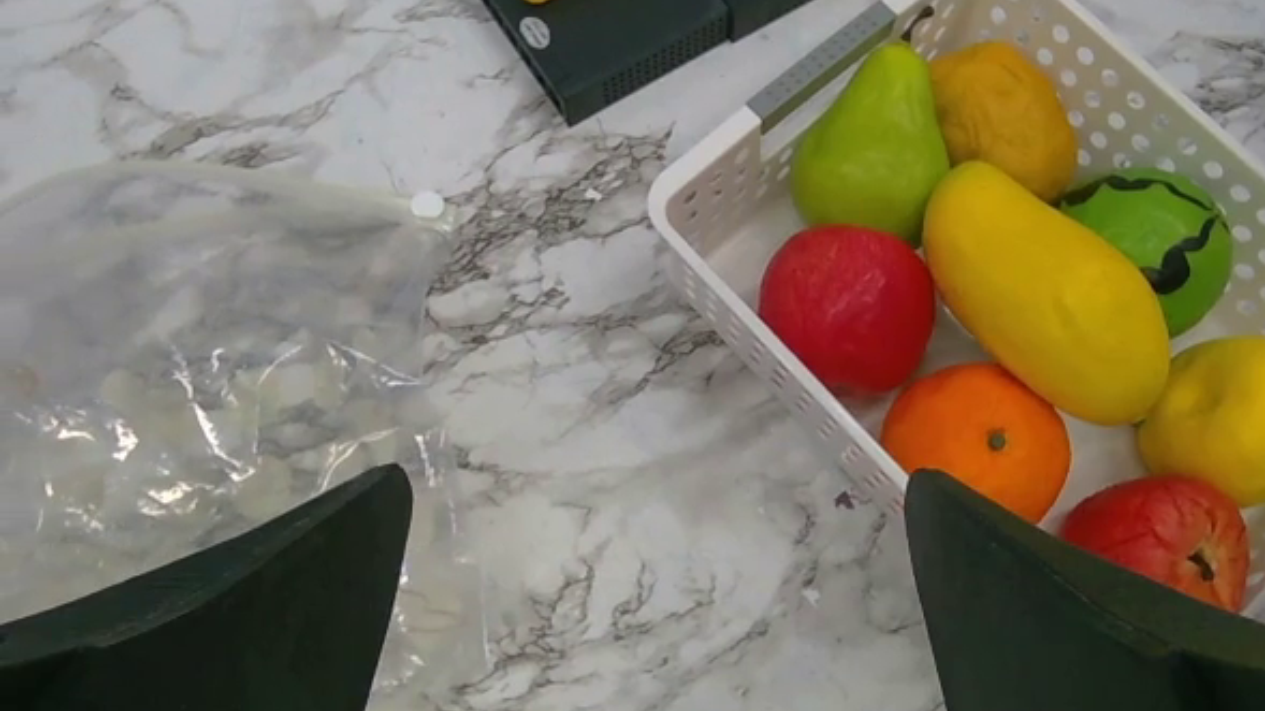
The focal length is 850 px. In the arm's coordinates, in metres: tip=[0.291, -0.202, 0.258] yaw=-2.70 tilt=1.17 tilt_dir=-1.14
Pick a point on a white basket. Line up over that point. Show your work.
White basket: at (722, 213)
Where the gripper would land: (665, 578)
Error right in the picture: about 0.026 m
Error up in the picture: about 0.163 m
Picture right, in the arm's axes = (cos(yaw), sin(yaw)) = (cos(-2.70), sin(-2.70)) = (-0.904, -0.427)
Picture up, in the arm's axes = (-sin(yaw), cos(yaw)) = (0.427, -0.904)
Move = error right * picture right + error up * picture up = 0.026 * (-0.904, -0.427) + 0.163 * (0.427, -0.904) = (0.046, -0.158) m
Goal = tip + move = (0.291, -0.202) + (0.046, -0.158) = (0.337, -0.360) m
Length of the move = sqrt(0.046^2 + (-0.158)^2) = 0.165 m
Lined up before the move (within 0.02 m)? 0.165 >= 0.02, so no
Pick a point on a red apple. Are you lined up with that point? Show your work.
Red apple: at (847, 293)
Where the gripper would land: (665, 578)
Error right in the picture: about 0.072 m
Error up in the picture: about 0.105 m
Picture right, in the arm's axes = (cos(yaw), sin(yaw)) = (cos(-2.70), sin(-2.70)) = (-0.904, -0.427)
Picture up, in the arm's axes = (-sin(yaw), cos(yaw)) = (0.427, -0.904)
Move = error right * picture right + error up * picture up = 0.072 * (-0.904, -0.427) + 0.105 * (0.427, -0.904) = (-0.020, -0.126) m
Goal = tip + move = (0.291, -0.202) + (-0.020, -0.126) = (0.271, -0.328) m
Length of the move = sqrt((-0.020)^2 + (-0.126)^2) = 0.128 m
Lined up (within 0.02 m)? 0.128 >= 0.02, so no
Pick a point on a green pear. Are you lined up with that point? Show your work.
Green pear: at (870, 160)
Where the gripper would land: (665, 578)
Error right in the picture: about 0.087 m
Error up in the picture: about 0.170 m
Picture right, in the arm's axes = (cos(yaw), sin(yaw)) = (cos(-2.70), sin(-2.70)) = (-0.904, -0.427)
Picture up, in the arm's axes = (-sin(yaw), cos(yaw)) = (0.427, -0.904)
Move = error right * picture right + error up * picture up = 0.087 * (-0.904, -0.427) + 0.170 * (0.427, -0.904) = (-0.006, -0.191) m
Goal = tip + move = (0.291, -0.202) + (-0.006, -0.191) = (0.285, -0.393) m
Length of the move = sqrt((-0.006)^2 + (-0.191)^2) = 0.191 m
Lined up (within 0.02 m)? 0.191 >= 0.02, so no
